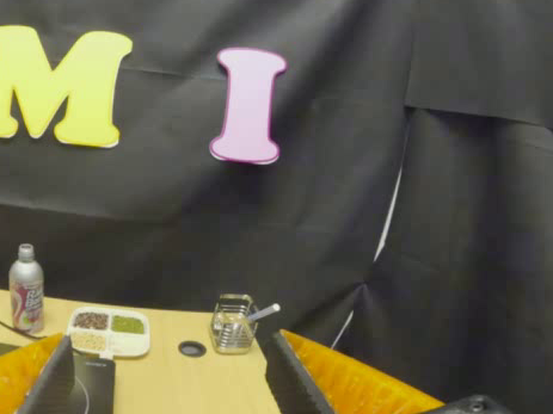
Operator: distance from camera to pixel (36, 283)? Tell me briefly.
Robot: Pixel (36, 283) sits about 21.9 inches away.
Operator: Which is nearer in depth, pixel (83, 16) or pixel (289, 205)? Tell me briefly.
Robot: The closer one is pixel (83, 16).
Operator: Order pixel (430, 116) and pixel (112, 24) by distance to the camera: which is closest? Tell me briefly.
Robot: Pixel (112, 24) is closer.
Operator: Pixel (6, 28) — depth? Tell me briefly.
Robot: The depth is 24.4 inches.
Operator: does the camera sit more than 20 inches from pixel (446, 133)
(yes/no)
Robot: yes
